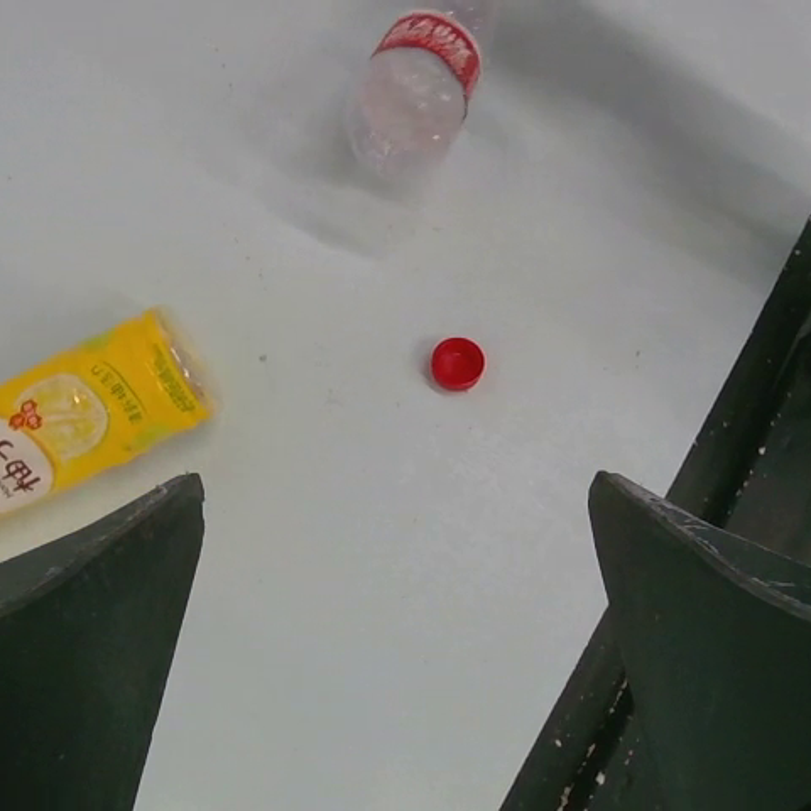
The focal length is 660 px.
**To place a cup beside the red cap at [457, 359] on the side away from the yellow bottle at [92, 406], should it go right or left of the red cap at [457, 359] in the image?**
Right.

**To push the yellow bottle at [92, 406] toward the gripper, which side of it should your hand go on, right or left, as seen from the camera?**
Left.

